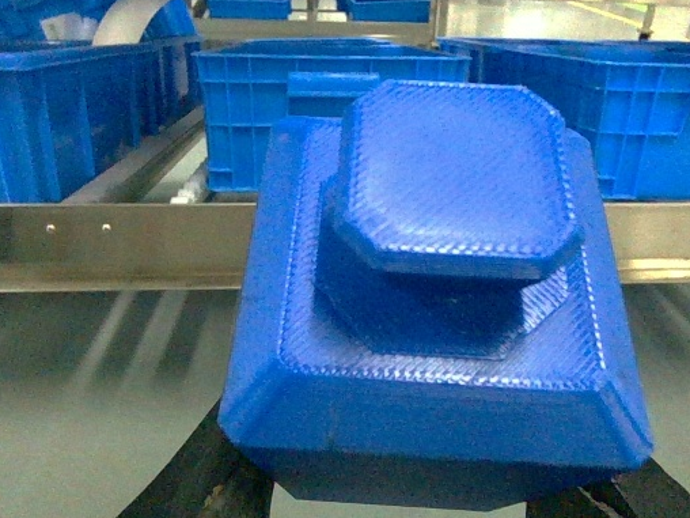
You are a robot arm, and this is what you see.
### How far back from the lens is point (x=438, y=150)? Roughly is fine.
~63 millimeters

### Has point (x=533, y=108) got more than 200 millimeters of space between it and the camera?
no

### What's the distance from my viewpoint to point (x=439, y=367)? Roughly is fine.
~62 millimeters

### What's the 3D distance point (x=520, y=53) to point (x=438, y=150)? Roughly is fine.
~882 millimeters

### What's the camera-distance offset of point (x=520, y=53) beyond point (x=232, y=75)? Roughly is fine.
~244 millimeters

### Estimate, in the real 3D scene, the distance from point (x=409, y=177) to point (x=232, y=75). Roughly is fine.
~590 millimeters

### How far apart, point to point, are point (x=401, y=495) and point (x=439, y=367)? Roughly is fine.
~31 millimeters

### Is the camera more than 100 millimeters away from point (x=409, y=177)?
no

